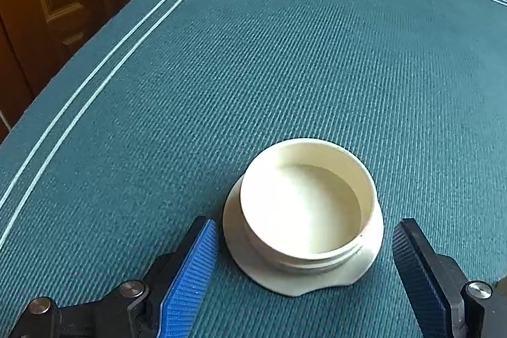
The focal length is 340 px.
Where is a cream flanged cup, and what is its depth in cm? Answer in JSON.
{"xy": [304, 226], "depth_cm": 11.6}
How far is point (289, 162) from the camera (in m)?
0.13
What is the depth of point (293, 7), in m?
0.24
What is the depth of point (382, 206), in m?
0.14
